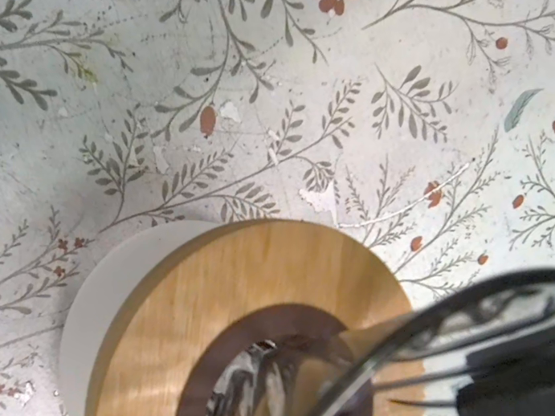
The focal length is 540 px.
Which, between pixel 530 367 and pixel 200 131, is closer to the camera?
pixel 530 367

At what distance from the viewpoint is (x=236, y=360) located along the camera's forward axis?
0.13m

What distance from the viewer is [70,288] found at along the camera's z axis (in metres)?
0.20

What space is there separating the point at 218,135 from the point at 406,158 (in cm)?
10.1

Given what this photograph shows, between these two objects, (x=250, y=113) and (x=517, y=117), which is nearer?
(x=250, y=113)

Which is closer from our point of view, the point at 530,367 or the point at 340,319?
the point at 530,367

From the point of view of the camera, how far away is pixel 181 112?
22.6 centimetres

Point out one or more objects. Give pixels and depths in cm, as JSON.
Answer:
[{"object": "wooden collar", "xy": [173, 316], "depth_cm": 12.4}]

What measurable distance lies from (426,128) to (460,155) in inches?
1.04

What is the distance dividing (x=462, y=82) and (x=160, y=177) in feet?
0.54

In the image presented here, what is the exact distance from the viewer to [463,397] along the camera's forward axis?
0.13m

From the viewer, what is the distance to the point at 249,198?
0.796 feet

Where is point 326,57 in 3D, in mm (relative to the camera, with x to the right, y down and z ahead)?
(19, -61, 260)

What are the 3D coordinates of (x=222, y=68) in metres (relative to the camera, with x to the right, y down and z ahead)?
(-0.025, -0.053, 0.234)

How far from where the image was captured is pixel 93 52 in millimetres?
207

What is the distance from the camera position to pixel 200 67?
0.752 feet

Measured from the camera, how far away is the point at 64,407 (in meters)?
0.20
